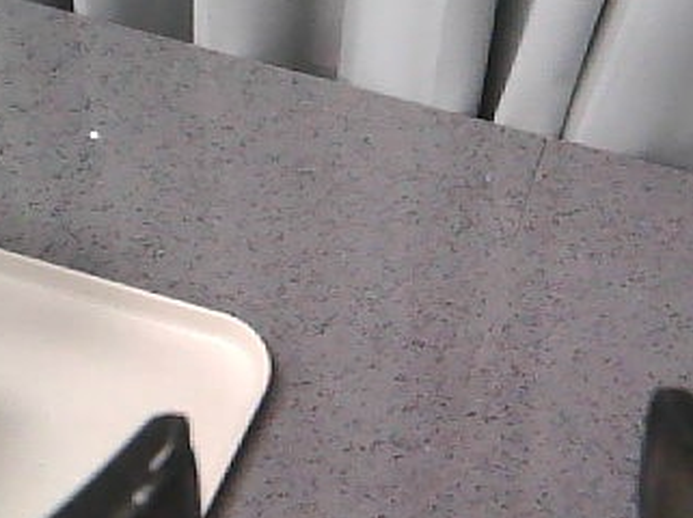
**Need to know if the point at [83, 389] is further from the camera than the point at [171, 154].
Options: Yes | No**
No

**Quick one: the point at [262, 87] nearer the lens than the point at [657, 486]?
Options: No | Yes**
No

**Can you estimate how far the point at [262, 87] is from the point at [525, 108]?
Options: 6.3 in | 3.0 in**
6.3 in

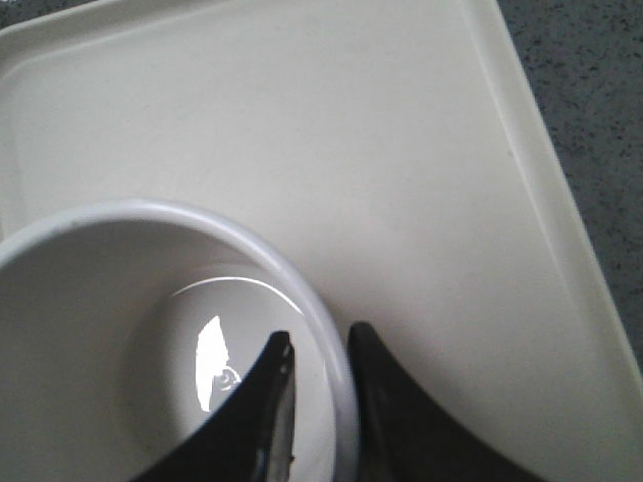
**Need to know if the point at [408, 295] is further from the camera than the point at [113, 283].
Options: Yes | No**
Yes

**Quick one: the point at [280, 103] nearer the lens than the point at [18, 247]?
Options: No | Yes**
No

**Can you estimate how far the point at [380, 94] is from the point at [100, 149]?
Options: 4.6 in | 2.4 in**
4.6 in

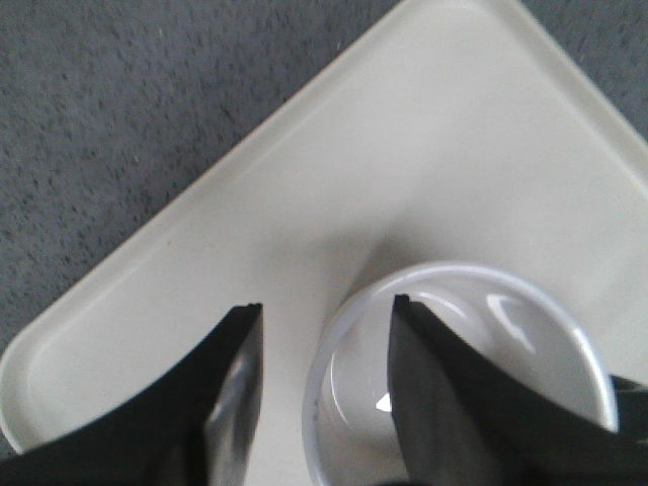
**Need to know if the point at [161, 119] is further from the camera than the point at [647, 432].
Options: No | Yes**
Yes

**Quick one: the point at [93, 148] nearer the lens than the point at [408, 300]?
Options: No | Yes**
No

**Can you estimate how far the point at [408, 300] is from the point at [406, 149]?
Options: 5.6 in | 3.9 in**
5.6 in

